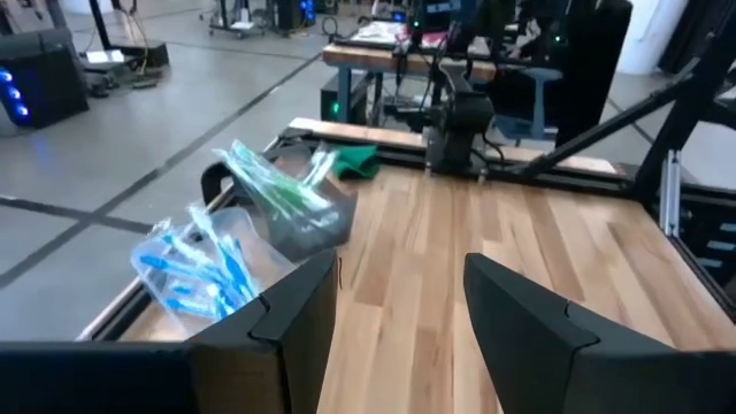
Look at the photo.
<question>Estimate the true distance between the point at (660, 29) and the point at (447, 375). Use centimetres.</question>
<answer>I get 556 cm.</answer>
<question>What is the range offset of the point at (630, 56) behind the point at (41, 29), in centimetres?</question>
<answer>Just about 150 cm.</answer>
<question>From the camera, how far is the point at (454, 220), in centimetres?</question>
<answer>63 cm or so.</answer>
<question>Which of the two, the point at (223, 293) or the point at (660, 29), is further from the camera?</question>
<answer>The farther one is the point at (660, 29).</answer>
